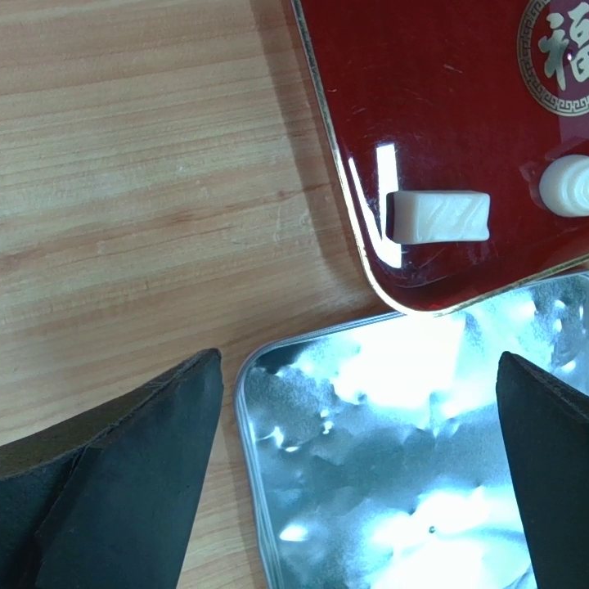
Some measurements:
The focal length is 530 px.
The vertical direction in the picture that takes the red tray at 429,66 to the metal tin at 384,501 is down.
To avoid the red tray at 429,66, the gripper should sidestep left.
